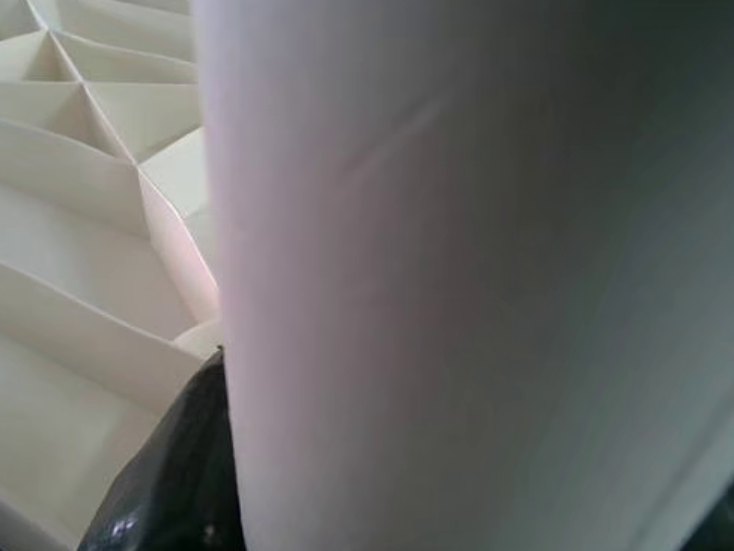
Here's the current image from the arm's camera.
(1) Is the spot at pixel <530, 73> less than 8 cm from the camera? Write 1 for yes and 0 for no.
Solution: 1
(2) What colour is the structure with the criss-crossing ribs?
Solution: It is cream or off-white.
(3) Estimate depth: the point at <494, 271>. Give it in cm. Round it. Digits only.
Solution: 5
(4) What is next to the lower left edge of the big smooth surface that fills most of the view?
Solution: A shiny dark object is next to it.
(5) From where this photo was taken, how far away is the spot at pixel <193, 468> in cm? Round it. Digits only.
Solution: 6
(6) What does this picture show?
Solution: A large, smooth, pale surface fills most of the close-up view, with a ribbed off-white structure and a shiny dark object at the left.
